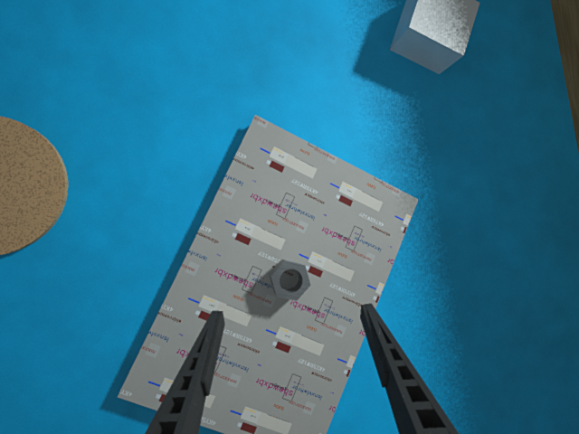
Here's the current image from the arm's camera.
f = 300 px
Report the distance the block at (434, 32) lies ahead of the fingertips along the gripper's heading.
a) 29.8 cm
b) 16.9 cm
b) 16.9 cm
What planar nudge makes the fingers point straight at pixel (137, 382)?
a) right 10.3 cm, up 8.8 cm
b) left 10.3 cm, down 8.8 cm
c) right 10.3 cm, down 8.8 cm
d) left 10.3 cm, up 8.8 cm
b) left 10.3 cm, down 8.8 cm
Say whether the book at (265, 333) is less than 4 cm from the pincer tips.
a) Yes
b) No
b) No
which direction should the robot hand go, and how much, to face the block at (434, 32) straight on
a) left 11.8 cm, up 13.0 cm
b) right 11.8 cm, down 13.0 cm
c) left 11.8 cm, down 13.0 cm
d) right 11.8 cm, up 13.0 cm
d) right 11.8 cm, up 13.0 cm
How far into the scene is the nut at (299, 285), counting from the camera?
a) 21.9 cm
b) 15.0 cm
a) 21.9 cm
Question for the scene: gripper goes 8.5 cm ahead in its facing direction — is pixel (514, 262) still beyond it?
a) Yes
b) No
a) Yes
